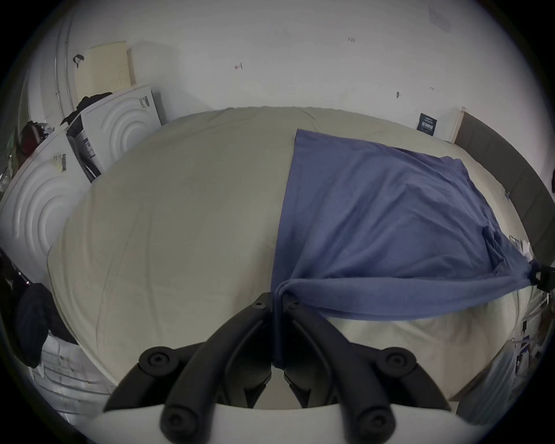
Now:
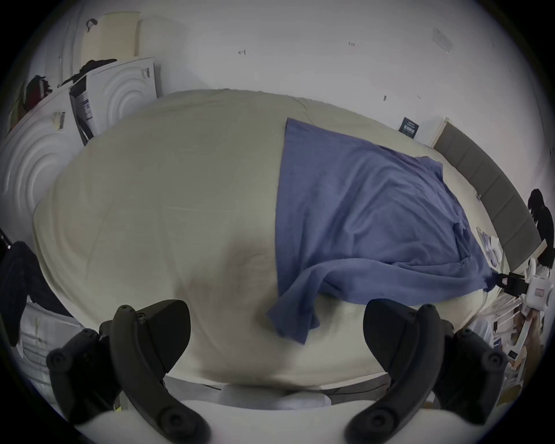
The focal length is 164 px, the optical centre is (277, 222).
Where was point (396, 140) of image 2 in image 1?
[414, 139]
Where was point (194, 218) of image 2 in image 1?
[180, 274]
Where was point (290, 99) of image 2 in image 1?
[296, 111]
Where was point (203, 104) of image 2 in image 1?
[205, 128]
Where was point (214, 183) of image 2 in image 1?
[202, 229]
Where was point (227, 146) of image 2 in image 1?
[220, 178]
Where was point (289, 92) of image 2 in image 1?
[296, 103]
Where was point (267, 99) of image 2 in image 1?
[271, 114]
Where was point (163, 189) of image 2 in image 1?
[155, 235]
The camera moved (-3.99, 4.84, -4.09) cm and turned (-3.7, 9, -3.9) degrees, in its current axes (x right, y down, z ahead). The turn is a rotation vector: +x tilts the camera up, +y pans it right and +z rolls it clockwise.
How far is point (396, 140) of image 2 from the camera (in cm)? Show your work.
Match in image 1: (414, 139)
Lens distortion: too large to triangulate
Depth by eye ≈ 51.3 cm
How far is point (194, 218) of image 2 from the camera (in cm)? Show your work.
Match in image 1: (180, 274)
Lens distortion: too large to triangulate
Depth by eye ≈ 19.6 cm
